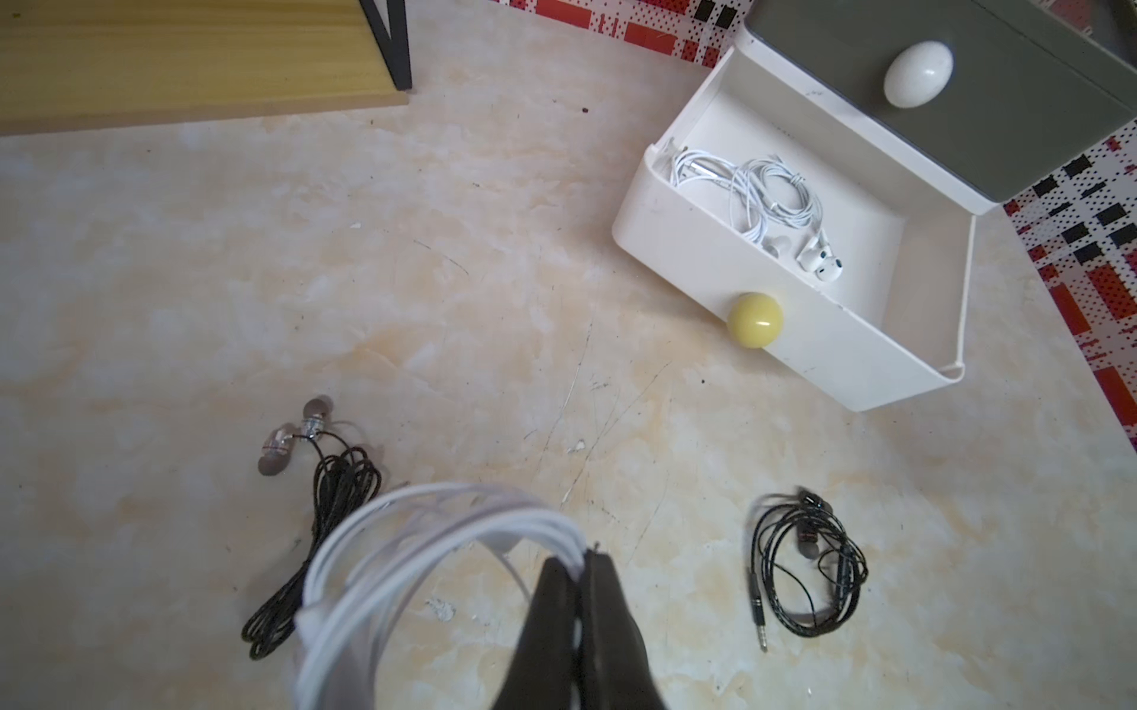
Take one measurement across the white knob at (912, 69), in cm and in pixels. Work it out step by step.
Actual size ≈ 2.9 cm
Edges: (898, 55), (937, 93)
Size in pixels = √((937 - 898)² + (93 - 55)²) = 54 px
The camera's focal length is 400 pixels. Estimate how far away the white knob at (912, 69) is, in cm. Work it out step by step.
Distance = focal length · actual size / size in pixels = 400 · 2.9 / 54 = 21.5 cm
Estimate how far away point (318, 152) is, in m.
0.31
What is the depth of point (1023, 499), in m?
0.36
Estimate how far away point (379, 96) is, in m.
0.34
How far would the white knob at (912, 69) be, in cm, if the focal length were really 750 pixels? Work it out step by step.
Distance = focal length · actual size / size in pixels = 750 · 2.9 / 54 = 40.3 cm
